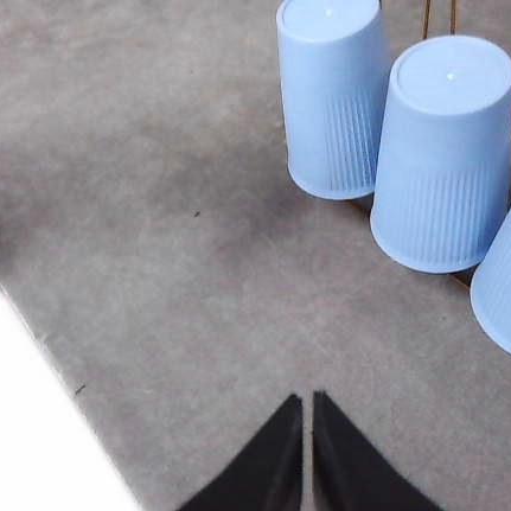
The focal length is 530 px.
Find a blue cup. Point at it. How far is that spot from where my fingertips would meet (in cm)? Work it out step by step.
Where the fingertips would meet: pixel (308, 411), depth: about 12.3 cm
Blue cup: pixel (441, 192), depth: about 26.8 cm
Ahead = object depth - fingertip depth = 26.8 - 12.3 = 14.5 cm
Right of the fingertips: about 6.8 cm
Down from the fingertips: about -7.5 cm
Total distance = sqrt(ahead^2 + right^2 + down^2) = sqrt(14.5^2 + 6.8^2 + (-7.5)^2) = 17.7 cm
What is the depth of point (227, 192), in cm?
43.6
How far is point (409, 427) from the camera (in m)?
0.315
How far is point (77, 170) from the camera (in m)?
0.483
